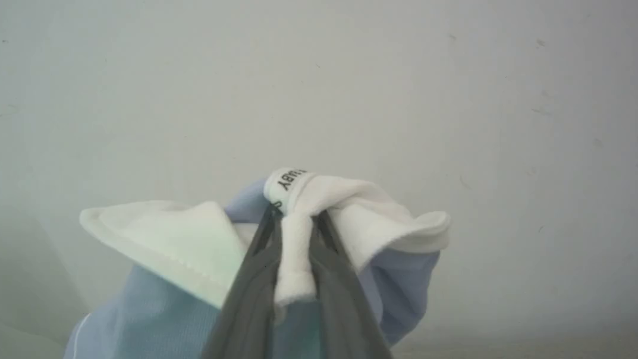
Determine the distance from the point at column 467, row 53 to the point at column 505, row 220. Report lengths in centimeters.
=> 27.1
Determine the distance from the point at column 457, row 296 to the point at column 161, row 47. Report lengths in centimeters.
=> 66.7
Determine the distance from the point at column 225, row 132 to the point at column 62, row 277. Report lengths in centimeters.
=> 54.5
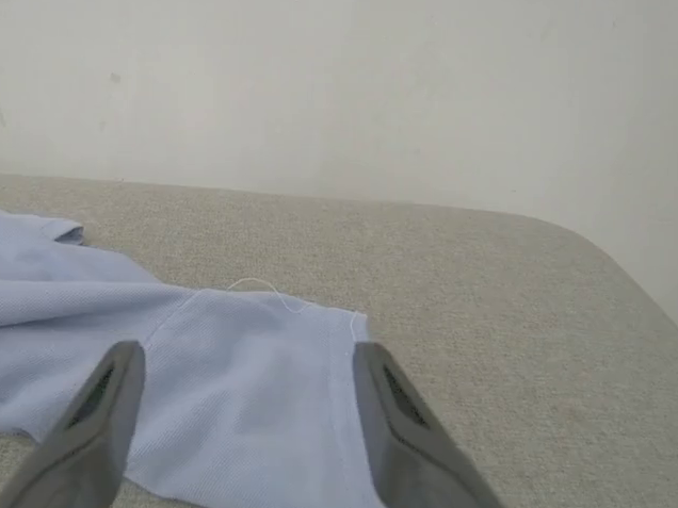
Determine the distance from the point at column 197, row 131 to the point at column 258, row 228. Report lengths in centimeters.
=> 20.8
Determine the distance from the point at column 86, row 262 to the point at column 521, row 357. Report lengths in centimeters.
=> 24.1
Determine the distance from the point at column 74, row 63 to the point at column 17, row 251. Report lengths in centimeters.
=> 33.0
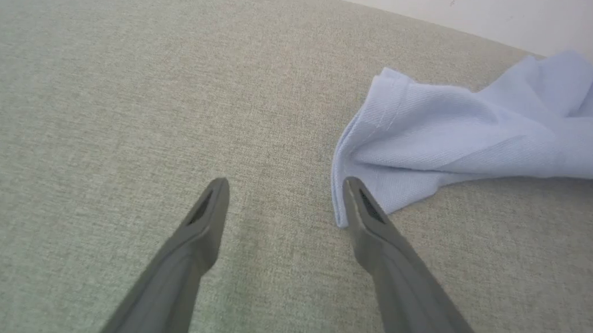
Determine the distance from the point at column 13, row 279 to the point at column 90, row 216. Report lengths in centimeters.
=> 3.6
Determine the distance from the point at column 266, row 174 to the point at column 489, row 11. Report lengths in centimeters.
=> 53.1
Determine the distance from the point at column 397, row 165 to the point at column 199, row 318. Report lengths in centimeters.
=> 11.8
